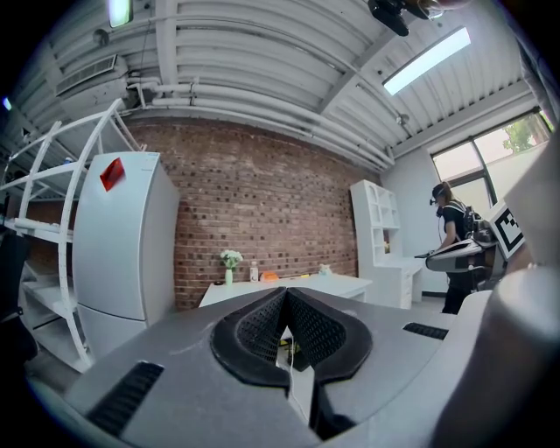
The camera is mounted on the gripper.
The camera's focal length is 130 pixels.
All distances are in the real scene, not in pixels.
Operator: How far is point (252, 184) from point (248, 243)? Roughly is fine. Use a full sentence.
Robot: The vector from point (252, 184) to point (248, 243) has a length of 2 feet.
Operator: Which lies at the greater depth: the desk at (336, 284) or point (389, 164)? Use a full sentence. Write "null" for anything that's not in the picture.
Robot: Of the pair the desk at (336, 284) and point (389, 164), the one farther out is point (389, 164).
Operator: From this vantage point, how far off is point (272, 150)? Roughly is fine. Use a full sentence.
Robot: From the viewpoint of this photo, point (272, 150) is 5 feet away.
